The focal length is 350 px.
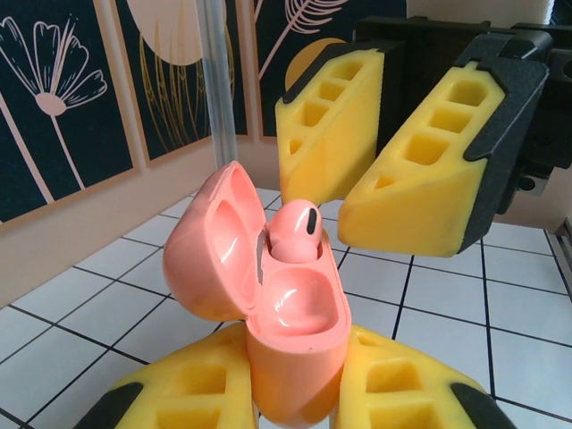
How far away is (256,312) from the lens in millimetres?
70

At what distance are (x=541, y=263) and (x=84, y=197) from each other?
72.0cm

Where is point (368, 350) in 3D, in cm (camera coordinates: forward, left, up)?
(7.3, -1.8, -2.8)

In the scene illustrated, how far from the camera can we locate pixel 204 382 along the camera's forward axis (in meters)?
0.070

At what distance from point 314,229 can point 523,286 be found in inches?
19.96

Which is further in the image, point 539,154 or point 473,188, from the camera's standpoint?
point 539,154

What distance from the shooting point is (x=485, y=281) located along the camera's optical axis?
0.492m

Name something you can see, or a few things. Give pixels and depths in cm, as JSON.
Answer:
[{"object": "salmon-pink charging case", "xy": [294, 349], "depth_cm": 6.3}]

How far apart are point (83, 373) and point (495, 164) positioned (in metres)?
0.442

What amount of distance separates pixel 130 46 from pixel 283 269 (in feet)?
2.181

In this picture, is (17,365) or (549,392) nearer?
(549,392)

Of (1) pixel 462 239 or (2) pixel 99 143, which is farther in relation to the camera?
(2) pixel 99 143

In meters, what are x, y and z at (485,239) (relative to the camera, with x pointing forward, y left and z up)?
(0.593, -0.340, -0.038)

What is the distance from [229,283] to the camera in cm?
6.2

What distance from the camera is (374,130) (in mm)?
137

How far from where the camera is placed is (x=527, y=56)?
10.4 cm

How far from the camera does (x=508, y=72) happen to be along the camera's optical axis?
4.00 inches

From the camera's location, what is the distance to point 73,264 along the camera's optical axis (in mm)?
571
